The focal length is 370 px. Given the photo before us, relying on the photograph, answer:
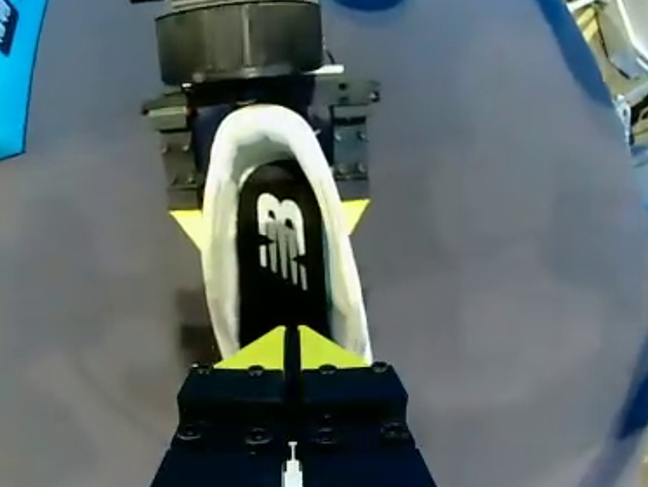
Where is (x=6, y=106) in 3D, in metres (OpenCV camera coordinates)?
(-0.264, -0.102, 0.205)

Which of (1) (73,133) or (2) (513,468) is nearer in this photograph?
(1) (73,133)

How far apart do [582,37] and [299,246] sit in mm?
450

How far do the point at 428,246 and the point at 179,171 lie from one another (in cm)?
18.7

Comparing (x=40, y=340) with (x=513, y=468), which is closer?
(x=40, y=340)

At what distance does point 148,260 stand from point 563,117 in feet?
1.350

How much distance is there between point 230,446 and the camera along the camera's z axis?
2.75 inches

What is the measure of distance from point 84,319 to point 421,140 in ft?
0.996

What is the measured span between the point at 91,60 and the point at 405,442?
0.354m

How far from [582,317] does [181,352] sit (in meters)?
0.359

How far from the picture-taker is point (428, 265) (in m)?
0.276

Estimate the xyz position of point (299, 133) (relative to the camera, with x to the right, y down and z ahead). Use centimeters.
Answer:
(-1.0, -4.8, 15.6)

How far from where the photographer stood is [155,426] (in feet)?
0.777

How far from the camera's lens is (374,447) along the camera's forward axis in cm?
7.1

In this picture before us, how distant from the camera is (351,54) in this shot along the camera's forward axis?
0.284 m

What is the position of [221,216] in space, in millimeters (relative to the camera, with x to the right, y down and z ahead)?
(-52, -13, 182)

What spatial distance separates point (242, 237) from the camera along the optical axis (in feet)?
0.743

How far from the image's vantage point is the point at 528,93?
0.307 meters

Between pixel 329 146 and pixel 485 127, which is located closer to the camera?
pixel 329 146

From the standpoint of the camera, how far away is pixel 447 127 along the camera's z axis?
289mm

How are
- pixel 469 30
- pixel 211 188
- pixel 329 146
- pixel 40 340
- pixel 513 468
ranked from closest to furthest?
pixel 211 188 → pixel 329 146 → pixel 40 340 → pixel 513 468 → pixel 469 30

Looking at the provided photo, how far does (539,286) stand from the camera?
28.9 centimetres

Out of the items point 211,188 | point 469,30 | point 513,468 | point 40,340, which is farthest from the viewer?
point 469,30
